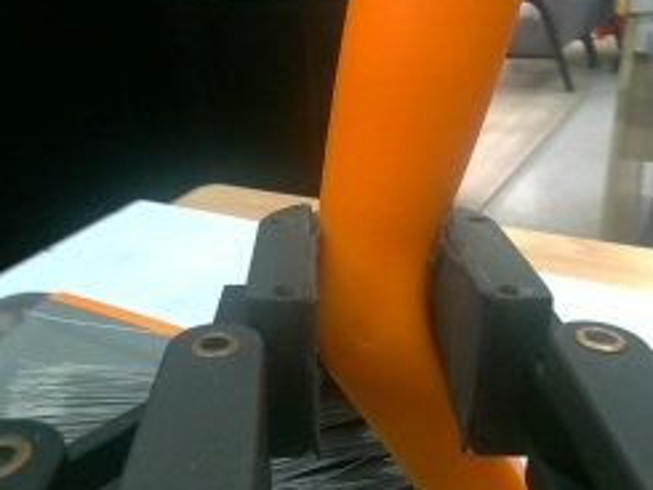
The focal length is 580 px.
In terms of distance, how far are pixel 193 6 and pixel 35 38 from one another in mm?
442

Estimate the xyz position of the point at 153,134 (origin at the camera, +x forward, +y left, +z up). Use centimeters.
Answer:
(150.4, 44.6, 28.5)

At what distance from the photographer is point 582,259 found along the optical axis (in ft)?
1.574

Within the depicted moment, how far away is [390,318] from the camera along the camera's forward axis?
0.311 feet

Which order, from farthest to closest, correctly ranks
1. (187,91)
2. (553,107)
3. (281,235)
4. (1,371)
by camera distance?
1. (553,107)
2. (187,91)
3. (1,371)
4. (281,235)

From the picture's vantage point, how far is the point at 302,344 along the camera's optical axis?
0.076m

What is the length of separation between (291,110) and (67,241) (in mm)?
1065

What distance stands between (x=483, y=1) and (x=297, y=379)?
56mm

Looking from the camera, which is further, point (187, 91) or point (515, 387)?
point (187, 91)

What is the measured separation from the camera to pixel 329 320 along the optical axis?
0.097m

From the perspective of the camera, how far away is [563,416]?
67 millimetres

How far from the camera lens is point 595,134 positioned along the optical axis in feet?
8.697

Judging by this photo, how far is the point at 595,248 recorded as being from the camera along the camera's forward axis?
493 mm

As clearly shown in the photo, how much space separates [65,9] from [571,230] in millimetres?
1564

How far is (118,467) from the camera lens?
0.068m

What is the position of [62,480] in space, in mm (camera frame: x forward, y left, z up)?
(58, 27, -24)

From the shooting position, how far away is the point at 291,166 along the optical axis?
165.9cm

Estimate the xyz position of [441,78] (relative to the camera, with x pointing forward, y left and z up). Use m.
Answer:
(0.080, -0.016, 0.023)

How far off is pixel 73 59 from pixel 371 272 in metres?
1.339

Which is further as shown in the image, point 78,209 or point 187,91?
point 187,91

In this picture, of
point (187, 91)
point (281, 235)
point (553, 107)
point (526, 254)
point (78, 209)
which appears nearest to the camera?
point (281, 235)

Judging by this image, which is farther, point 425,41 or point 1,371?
point 1,371

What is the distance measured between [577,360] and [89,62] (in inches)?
55.20
